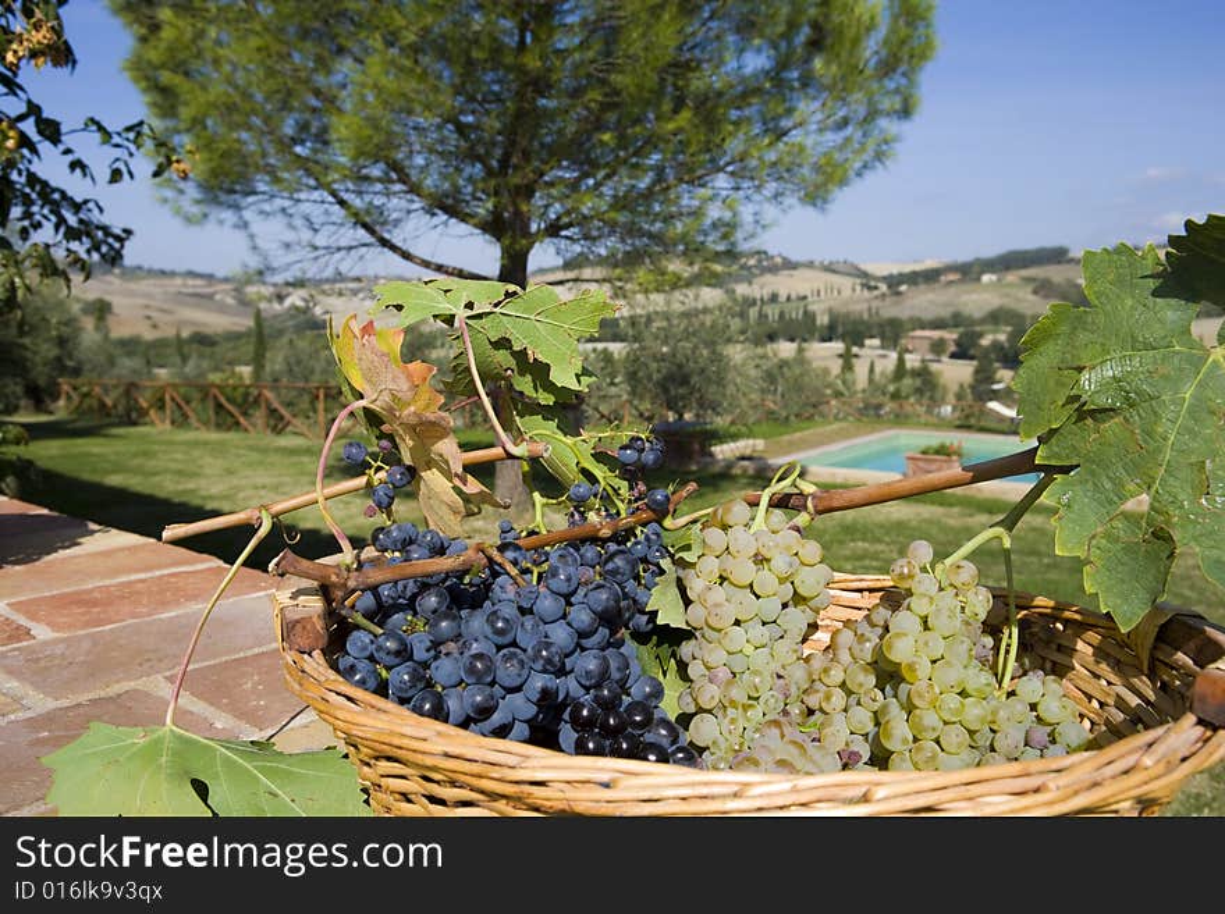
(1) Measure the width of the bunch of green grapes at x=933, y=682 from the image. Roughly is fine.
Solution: Roughly 15 cm.
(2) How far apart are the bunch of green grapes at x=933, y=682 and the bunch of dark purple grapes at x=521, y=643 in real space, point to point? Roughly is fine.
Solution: Roughly 22 cm.
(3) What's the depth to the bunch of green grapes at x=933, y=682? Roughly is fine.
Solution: Roughly 64 cm.
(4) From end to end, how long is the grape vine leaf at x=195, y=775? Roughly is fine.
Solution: Roughly 15 cm.
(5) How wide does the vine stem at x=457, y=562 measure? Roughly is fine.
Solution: Roughly 1 cm.
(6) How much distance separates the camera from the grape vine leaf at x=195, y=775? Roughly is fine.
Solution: Roughly 58 cm.
